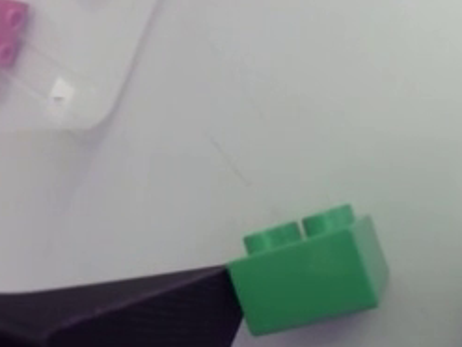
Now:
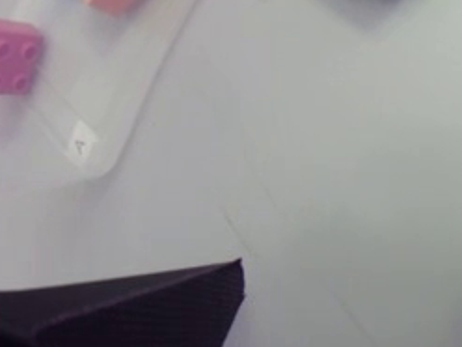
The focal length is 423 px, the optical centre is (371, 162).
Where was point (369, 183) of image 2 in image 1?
[384, 85]
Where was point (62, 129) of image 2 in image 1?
[48, 89]
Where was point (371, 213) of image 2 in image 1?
[389, 115]
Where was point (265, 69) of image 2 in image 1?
out of view
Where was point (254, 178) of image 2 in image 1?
[259, 96]
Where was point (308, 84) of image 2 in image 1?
out of view
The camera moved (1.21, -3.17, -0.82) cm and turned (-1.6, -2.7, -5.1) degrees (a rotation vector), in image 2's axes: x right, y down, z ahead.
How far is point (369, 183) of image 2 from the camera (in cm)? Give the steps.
Same point in image 1: (384, 85)
Lens distortion: small
Without the rotation = (384, 85) rotated by (1.6, 2.7, 5.1) degrees = (411, 75)
Disparity in y = 75 - 183 = -108 px
Pixels from centre = 75 - 162 = -87 px
Depth = (focal length × move down - pixels from centre × move ahead) / disparity = (423 × (-3.17) - (-87) × (-0.82)) / (-108) = (-1340.91 - 71.34) / (-108) = -1412.25 / (-108) = 13.1 cm
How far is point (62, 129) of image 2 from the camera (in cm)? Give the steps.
Same point in image 1: (48, 89)
Lens distortion: too large to triangulate
Depth by eye ≈ 15.3 cm
